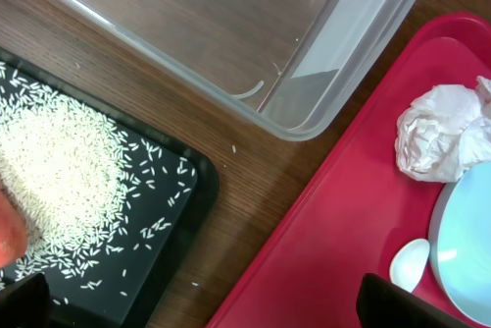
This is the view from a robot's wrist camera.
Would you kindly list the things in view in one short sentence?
I can see a black tray of white rice-like grains, part of a rounded orange-red object, a clear plastic container, and a red tray with a crumpled white napkin, a white spoon and a light blue dish, all on a wooden surface.
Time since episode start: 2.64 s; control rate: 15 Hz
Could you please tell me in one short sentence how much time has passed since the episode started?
2.64 s have passed since the episode started.
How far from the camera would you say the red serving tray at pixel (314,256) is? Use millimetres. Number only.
279
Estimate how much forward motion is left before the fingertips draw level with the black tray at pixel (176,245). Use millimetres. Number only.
138
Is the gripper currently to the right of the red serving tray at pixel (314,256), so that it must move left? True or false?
false
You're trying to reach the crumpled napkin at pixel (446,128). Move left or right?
right
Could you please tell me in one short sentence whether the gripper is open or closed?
The gripper is open.
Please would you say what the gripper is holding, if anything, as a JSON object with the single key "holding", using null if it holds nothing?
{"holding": null}
